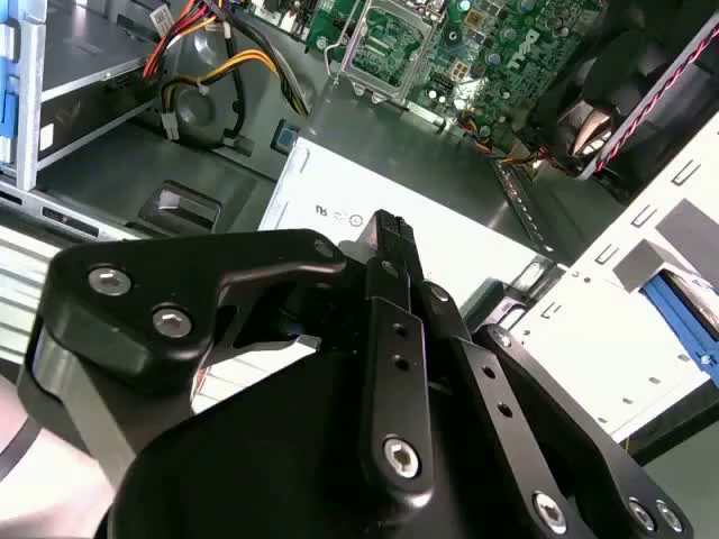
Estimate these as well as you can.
What's the distance to the spot at column 600, row 106 from the camera position? Report lengths in inches. A rough figure will do. Write numbers in words.
Eight inches.
what is the distance from camera to the spot at column 458, row 81 minus the distance to the spot at column 301, row 200
Report lengths in inches. A rough figure will do. Write numbers in words.
Four inches.
need distance the spot at column 301, row 200 to the disk at column 679, row 317
Report lengths in inches. A rough figure will do. Write numbers in words.
Twelve inches.
Depth reading at the spot at column 470, row 258? Report lengths in inches. A rough figure will do. Write numbers in words.
Nine inches.
